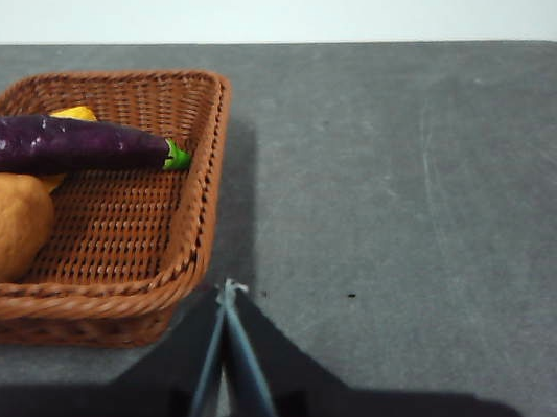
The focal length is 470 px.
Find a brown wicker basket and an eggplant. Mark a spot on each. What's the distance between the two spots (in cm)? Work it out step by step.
Brown wicker basket: pixel (125, 253), depth ≈ 30.8 cm
Eggplant: pixel (28, 143), depth ≈ 29.2 cm
Offset across the image ≈ 8.9 cm
Depth offset = 30.8 - 29.2 = 1.6 cm
Straight-line distance = sqrt(offset across the image^2 + depth offset^2) = sqrt(8.9^2 + 1.6^2) = 9.0 cm
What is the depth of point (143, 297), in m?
0.20
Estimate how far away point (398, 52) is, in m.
0.65
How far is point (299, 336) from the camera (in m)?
0.26
